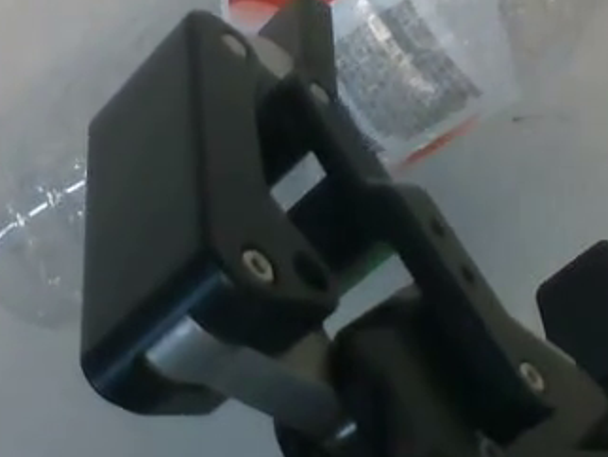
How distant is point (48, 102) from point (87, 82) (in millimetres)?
15

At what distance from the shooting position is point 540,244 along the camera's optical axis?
0.39m

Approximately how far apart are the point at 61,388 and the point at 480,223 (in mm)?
180

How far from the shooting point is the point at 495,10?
10.32 inches

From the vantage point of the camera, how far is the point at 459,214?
0.38m

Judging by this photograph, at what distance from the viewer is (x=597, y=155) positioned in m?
0.36

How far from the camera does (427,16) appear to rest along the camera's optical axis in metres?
0.26

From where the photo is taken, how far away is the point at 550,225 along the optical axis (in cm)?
38.4

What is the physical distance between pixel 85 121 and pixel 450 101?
0.14 metres

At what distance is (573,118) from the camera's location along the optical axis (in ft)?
1.17

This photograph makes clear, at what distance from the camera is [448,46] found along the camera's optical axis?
0.27m

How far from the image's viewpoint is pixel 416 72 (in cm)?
26.9

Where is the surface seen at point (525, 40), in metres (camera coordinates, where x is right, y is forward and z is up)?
(0.051, 0.267, 0.043)

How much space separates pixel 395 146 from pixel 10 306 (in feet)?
0.41

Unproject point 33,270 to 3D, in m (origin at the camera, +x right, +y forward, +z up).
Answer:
(-0.075, 0.318, -0.012)

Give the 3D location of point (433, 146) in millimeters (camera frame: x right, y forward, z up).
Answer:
(32, 288, 20)
